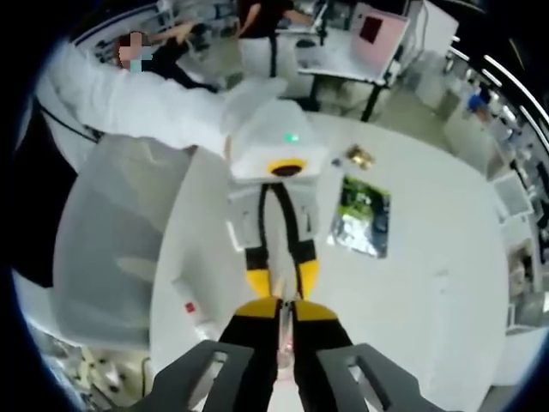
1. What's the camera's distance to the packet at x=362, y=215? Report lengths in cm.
33.5 cm
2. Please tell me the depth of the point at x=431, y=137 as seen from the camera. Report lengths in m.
1.717 m
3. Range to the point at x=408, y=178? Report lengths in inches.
15.4 in
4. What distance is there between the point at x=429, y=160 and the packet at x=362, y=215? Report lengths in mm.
377 mm
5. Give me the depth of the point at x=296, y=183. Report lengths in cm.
18.7 cm
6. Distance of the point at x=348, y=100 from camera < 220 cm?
yes
